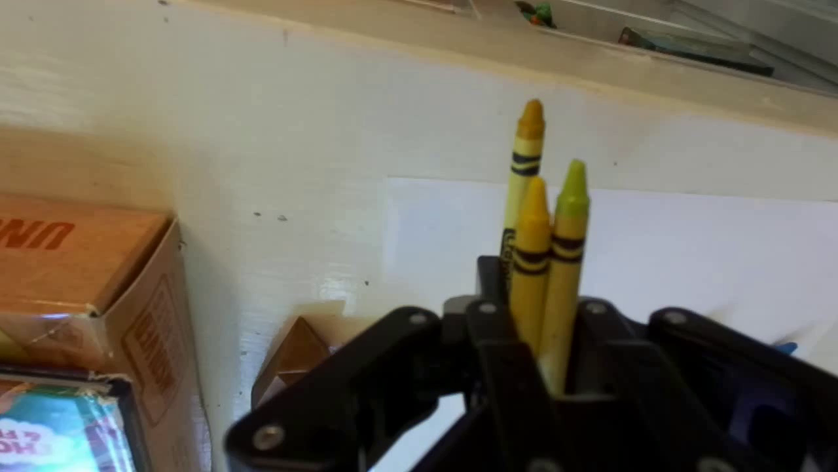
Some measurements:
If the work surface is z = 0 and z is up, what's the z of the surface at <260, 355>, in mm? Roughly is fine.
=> 0
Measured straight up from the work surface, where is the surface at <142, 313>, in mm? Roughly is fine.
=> 37
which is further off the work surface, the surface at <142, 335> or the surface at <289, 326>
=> surface at <142, 335>
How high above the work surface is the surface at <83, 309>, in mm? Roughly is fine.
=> 52
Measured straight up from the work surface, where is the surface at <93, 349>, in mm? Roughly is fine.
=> 53
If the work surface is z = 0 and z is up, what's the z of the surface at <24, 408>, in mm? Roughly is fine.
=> 62
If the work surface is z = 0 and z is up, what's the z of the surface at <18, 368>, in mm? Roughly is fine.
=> 55
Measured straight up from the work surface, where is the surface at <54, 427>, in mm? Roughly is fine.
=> 63
